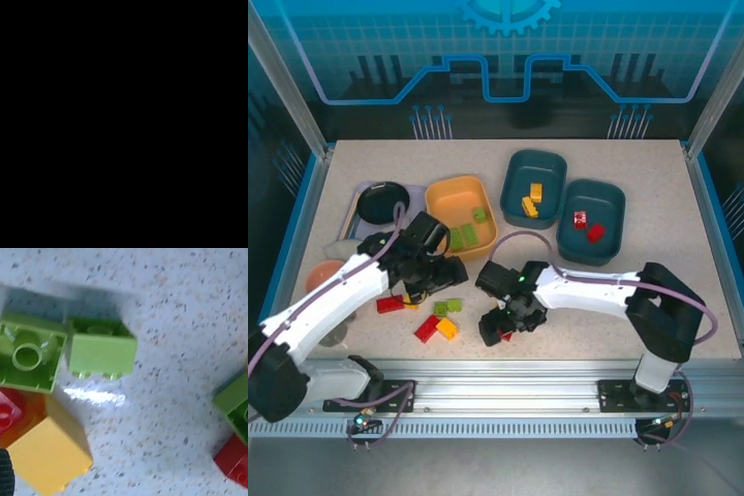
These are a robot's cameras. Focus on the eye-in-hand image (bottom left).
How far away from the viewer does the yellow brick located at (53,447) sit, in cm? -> 19.1 centimeters, roughly.
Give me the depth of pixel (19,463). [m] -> Around 0.190 meters.
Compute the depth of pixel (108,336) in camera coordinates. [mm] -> About 175 millimeters.
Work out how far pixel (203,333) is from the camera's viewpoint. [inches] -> 8.8 inches.
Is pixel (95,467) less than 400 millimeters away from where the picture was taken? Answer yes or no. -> Yes.
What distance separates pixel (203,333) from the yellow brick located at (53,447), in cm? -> Around 10.8 centimeters, point to point.
